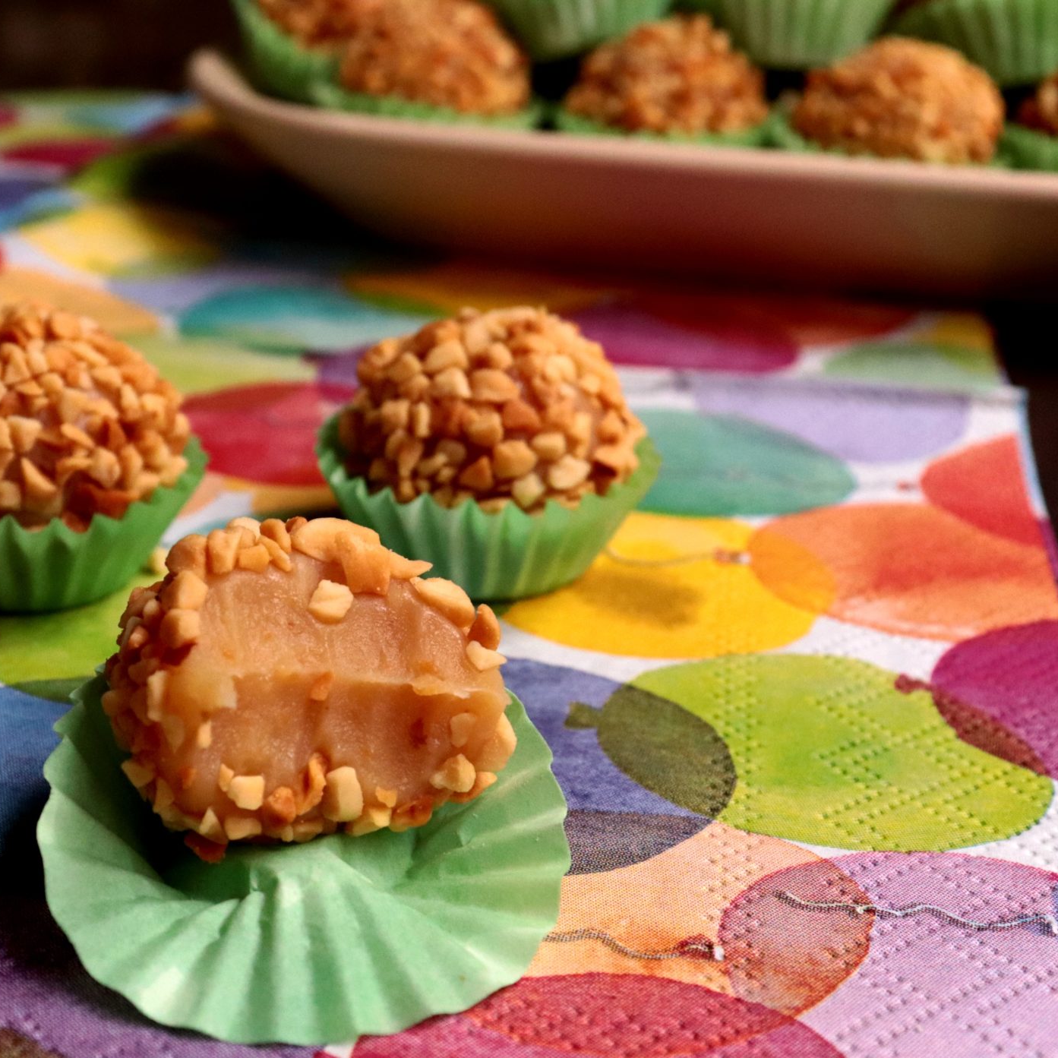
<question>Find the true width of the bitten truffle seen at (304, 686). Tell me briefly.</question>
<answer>To fit around the bitten truffle seen at (304, 686), the fingers should spread 0.035 metres.</answer>
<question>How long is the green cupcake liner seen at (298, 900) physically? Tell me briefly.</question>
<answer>The length of the green cupcake liner seen at (298, 900) is about 0.045 metres.</answer>
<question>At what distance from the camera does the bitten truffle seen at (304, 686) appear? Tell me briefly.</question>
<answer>The range from the camera to the bitten truffle seen at (304, 686) is 0.190 metres.</answer>
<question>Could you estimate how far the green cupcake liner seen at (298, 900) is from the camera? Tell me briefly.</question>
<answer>In camera coordinates, the green cupcake liner seen at (298, 900) has a depth of 0.189 metres.</answer>
